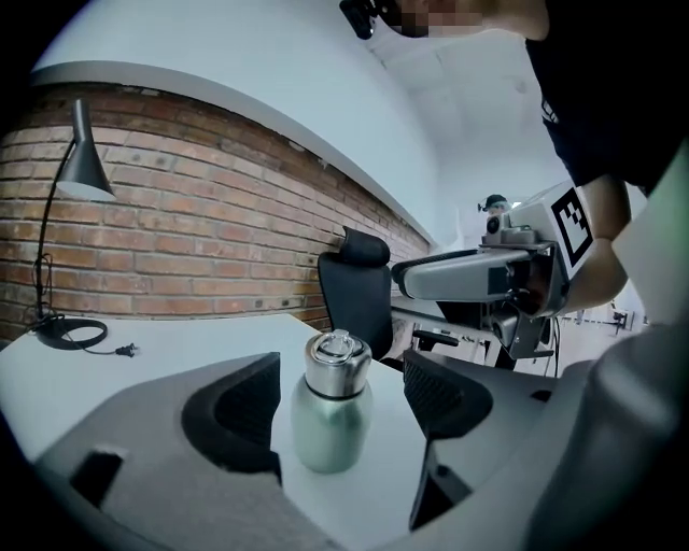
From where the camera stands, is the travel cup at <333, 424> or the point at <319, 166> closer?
travel cup at <333, 424>
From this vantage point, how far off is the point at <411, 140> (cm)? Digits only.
108.9
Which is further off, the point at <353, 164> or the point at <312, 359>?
point at <353, 164>
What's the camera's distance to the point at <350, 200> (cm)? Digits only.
83.4
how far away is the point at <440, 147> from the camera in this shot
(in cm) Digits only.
173.4
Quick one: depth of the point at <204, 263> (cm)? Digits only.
38.9
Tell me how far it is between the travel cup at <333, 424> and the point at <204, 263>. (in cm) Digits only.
52.8
